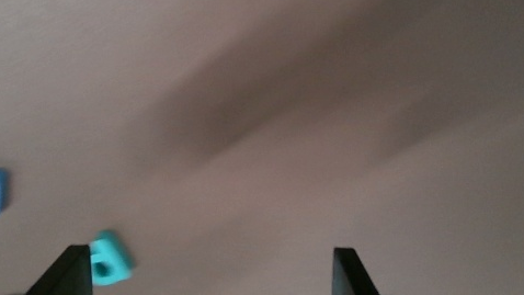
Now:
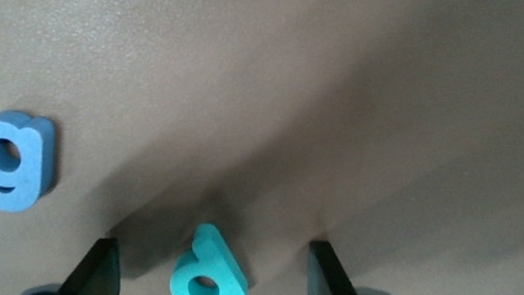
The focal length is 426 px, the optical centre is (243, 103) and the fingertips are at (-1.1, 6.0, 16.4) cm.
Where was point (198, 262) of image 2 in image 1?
[100, 253]
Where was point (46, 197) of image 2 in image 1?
[2, 215]
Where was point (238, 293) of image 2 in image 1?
[126, 271]
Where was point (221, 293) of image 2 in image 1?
[115, 271]
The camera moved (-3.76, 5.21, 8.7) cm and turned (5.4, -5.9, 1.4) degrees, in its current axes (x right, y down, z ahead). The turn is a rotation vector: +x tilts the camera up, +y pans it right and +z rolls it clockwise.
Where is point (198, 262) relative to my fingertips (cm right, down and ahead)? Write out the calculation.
In image 1: (100, 253)
Lens distortion: small
With the camera's turn undone = (100, 253) rotated by (-5.4, 5.9, -1.4) degrees = (147, 298)
Shift in x = 147 - 198 = -51 px
Pixels from centre = 147 - 243 = -96 px
Depth = (focal length * move right - pixels from centre * move ahead) / shift = (426 * (-3.76) - (-96) * 8.7) / (-51) = (-1601.76 - (-835.2)) / (-51) = -766.56 / (-51) = 15.0 cm
Right of the camera = (x - centre x) * depth / focal length = (198 - 243) * 15.0 / 426 = -1.6 cm
Down from the camera = (y - centre y) * depth / focal length = (262 - 103) * 15.0 / 426 = 5.6 cm
Offset = (right, down, depth) - fingertips = (-1.6, 5.6, 15.0) - (-1.1, 6.0, 16.4) = (-0.5, -0.4, -1.4) cm
Is that point where the fingertips would close? yes
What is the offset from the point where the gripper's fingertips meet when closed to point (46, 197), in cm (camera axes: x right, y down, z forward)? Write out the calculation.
In image 1: (2, 215)
Lens distortion: small
With the camera's turn undone = (2, 215) rotated by (-5.4, 5.9, -1.4) degrees = (54, 257)
Shift in y = 257 - 197 = 60 px
Pixels from centre = 257 - 103 = 154 px
Depth = (focal length * move down - pixels from centre * move ahead) / shift = (426 * 5.21 - 154 * 8.7) / 60 = (2219.46 - 1339.8) / 60 = 879.66 / 60 = 14.7 cm
Right of the camera = (x - centre x) * depth / focal length = (46 - 243) * 14.7 / 426 = -6.8 cm
Down from the camera = (y - centre y) * depth / focal length = (197 - 103) * 14.7 / 426 = 3.2 cm
Offset = (right, down, depth) - fingertips = (-6.8, 3.2, 14.7) - (-1.1, 6.0, 16.4) = (-5.7, -2.8, -1.7) cm
Is that point where the fingertips would close? no
